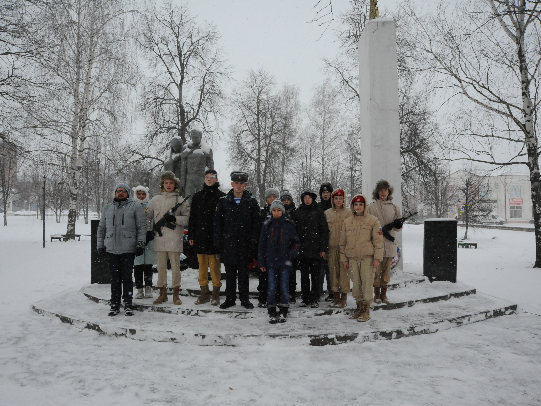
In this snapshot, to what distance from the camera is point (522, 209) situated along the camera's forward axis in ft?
143

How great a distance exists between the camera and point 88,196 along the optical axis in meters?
28.5

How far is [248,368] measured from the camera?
10.3ft

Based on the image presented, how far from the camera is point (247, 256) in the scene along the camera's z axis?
14.8 feet

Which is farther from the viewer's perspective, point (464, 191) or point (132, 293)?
point (464, 191)

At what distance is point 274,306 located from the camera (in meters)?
4.16

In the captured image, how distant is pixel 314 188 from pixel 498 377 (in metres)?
20.5

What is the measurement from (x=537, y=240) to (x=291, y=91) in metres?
18.4

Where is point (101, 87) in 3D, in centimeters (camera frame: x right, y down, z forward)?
(-731, -500, 1408)

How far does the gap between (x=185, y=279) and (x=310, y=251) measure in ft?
8.87

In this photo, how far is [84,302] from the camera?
17.4 feet

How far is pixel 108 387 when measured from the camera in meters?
2.79

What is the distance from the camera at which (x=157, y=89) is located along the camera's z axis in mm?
15660

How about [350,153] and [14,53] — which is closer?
[14,53]

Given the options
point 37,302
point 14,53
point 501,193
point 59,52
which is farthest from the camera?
point 501,193

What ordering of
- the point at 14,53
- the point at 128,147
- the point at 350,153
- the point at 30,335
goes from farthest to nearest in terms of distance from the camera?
the point at 350,153
the point at 128,147
the point at 14,53
the point at 30,335

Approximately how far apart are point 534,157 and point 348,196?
13867 mm

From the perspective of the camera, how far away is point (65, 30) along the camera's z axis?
12.9 m

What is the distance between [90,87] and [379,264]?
14999 mm

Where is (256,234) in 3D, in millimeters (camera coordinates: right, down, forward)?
(-189, 430, 4530)

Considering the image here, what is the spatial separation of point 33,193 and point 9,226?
15101mm

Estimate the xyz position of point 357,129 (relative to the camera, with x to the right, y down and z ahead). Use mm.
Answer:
(4556, -3830, 17043)
